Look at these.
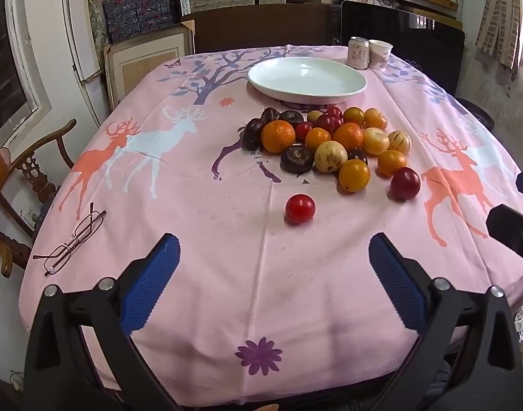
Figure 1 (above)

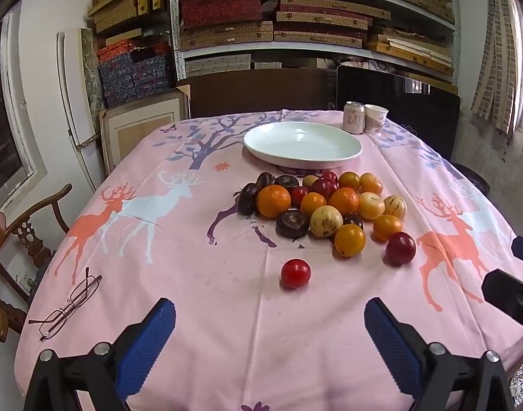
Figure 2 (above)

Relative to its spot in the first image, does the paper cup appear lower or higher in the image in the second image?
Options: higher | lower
lower
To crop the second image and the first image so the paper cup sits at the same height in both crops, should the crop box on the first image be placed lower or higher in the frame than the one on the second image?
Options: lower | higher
higher
